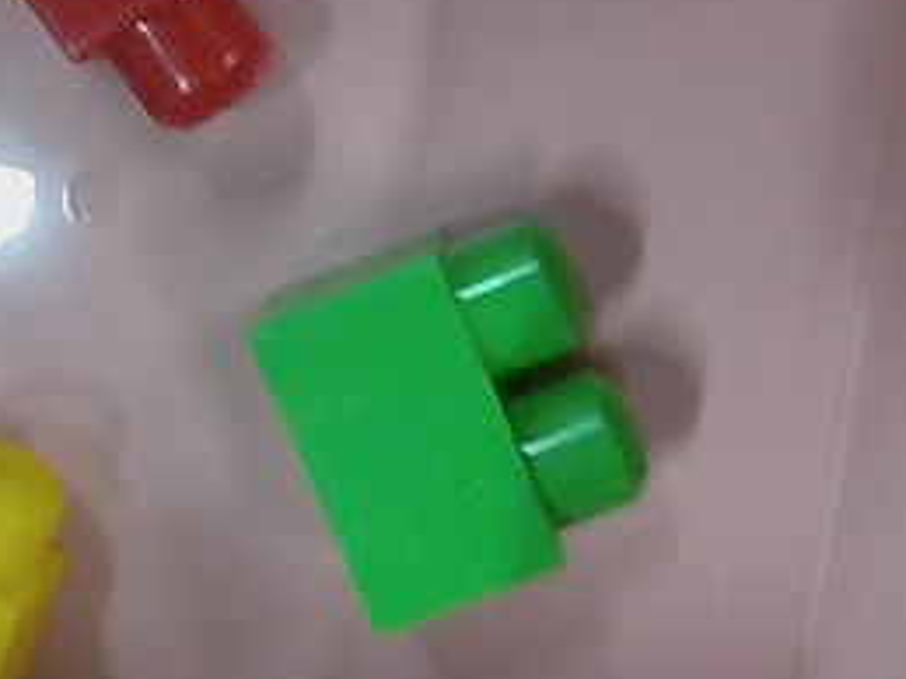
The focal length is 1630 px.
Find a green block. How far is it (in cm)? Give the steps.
Position in the image: (446, 481)
Edges: (393, 260), (517, 580)
Size in the image = sqrt((517 - 393)^2 + (580 - 260)^2) = 343 px
Real size ≈ 6.4 cm
Distance from the camera = focal length * real size / size in the image = 1630 * 6.4 / 343 = 30.4 cm
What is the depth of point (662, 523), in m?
0.339
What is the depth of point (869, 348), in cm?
32.2
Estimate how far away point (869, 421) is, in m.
0.314
